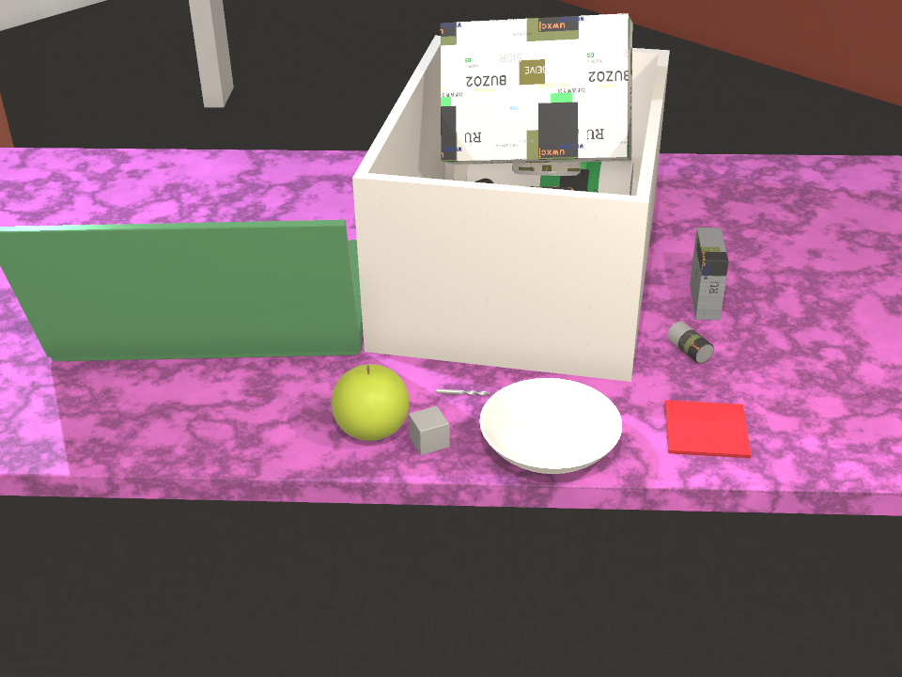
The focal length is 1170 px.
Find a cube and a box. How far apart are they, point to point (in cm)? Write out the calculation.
Cube: at (428, 430), depth ≈ 116.2 cm
Box: at (708, 274), depth ≈ 132.8 cm
Gap in the image plane ≈ 35.5 cm
Depth gap = 132.8 - 116.2 = 16.6 cm
Distance = √(gap in the image plane² + depth gap²) = √(35.5² + 16.6²) = 39.2 cm
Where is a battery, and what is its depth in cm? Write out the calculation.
Position in the image: (691, 342)
Edge pixels: (671, 326), (710, 357)
Apparent span = √((710 - 671)² + (357 - 326)²) = 50 px
Physical span ≈ 5.6 cm
Distance = focal length · physical span / apparent span = 1170 · 5.6 / 50 = 131.0 cm
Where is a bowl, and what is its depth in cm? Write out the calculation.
Position in the image: (551, 425)
Edge pixels: (480, 425), (621, 425)
Apparent span = 621 - 480 = 141 px
Physical span ≈ 14.1 cm
Distance = focal length · physical span / apparent span = 1170 · 14.1 / 141 = 117.0 cm
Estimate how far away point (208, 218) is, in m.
1.576
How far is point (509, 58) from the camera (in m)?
1.361
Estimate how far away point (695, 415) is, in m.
1.216
